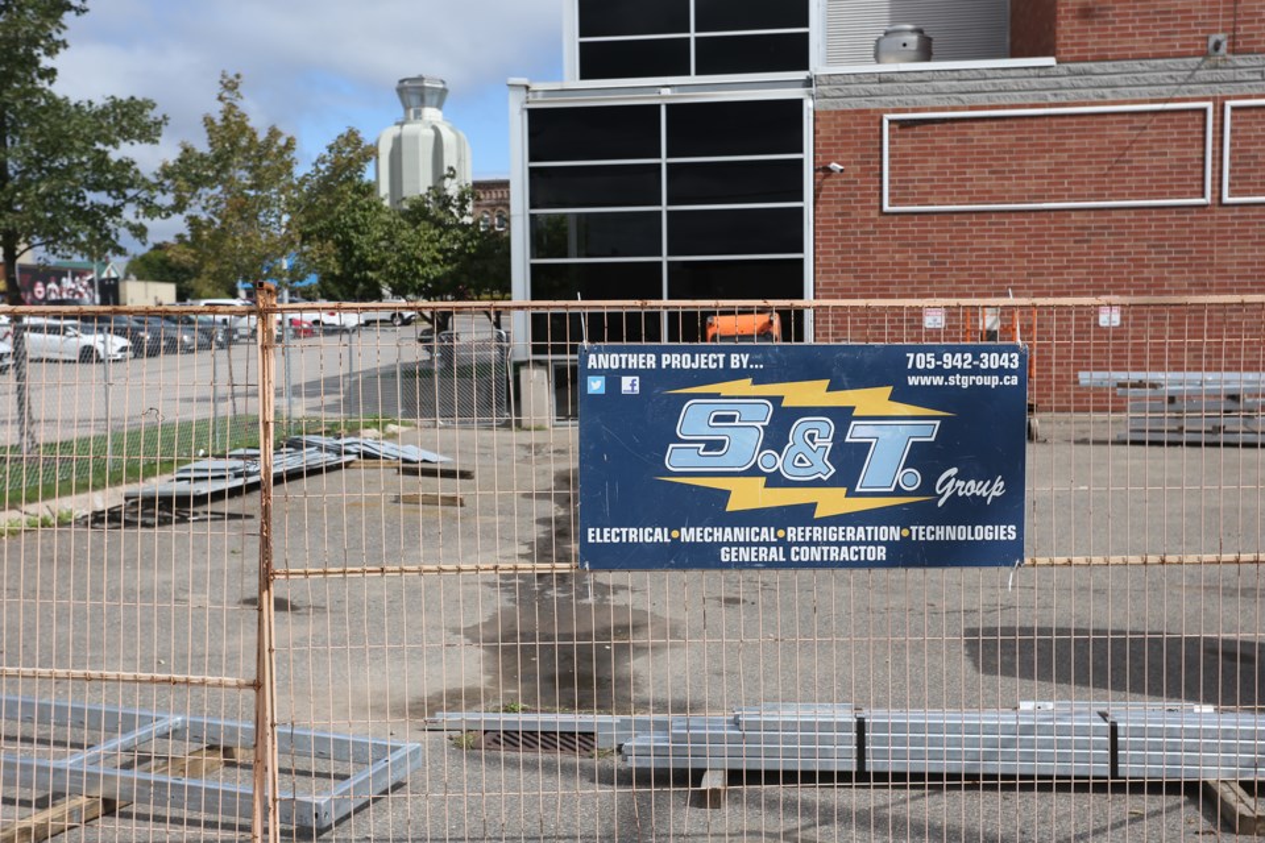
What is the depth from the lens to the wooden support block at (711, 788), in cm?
555.9
